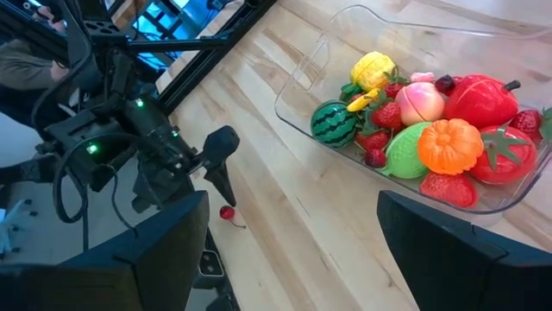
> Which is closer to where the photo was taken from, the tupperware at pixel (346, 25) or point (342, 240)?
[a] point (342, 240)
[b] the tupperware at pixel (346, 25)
[a] point (342, 240)
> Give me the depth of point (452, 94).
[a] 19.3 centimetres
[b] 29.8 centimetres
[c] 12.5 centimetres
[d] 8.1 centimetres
[b] 29.8 centimetres
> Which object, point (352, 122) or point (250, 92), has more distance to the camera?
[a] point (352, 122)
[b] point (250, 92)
[b] point (250, 92)
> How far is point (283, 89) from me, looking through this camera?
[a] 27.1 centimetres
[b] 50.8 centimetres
[b] 50.8 centimetres
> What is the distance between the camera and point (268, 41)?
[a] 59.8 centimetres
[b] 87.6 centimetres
[a] 59.8 centimetres
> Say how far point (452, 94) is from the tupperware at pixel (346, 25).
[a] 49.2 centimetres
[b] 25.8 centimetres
[b] 25.8 centimetres
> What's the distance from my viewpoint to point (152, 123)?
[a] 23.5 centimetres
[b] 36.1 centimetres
[b] 36.1 centimetres
